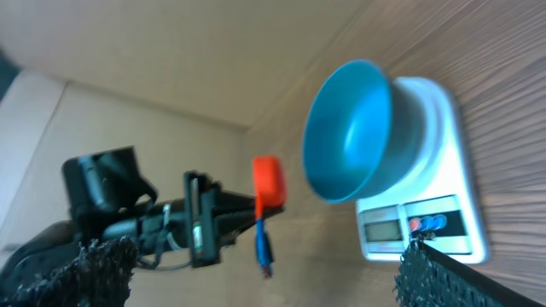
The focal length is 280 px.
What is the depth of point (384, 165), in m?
0.263
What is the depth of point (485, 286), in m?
0.063
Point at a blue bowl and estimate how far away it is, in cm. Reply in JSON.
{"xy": [363, 133], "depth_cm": 38.0}
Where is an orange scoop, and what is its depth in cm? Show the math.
Location: (270, 188)
Edge pixels: (267, 156), (271, 207)
Span in pixels = sqrt((271 - 267)**2 + (207 - 156)**2) = 51 px
True span ~ 5.5 cm
Depth = focal length * true span / span in pixels = 280 * 5.5 / 51 = 30.2 cm
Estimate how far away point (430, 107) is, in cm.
29.0
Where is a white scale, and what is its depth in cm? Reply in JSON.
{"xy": [429, 204], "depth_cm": 28.9}
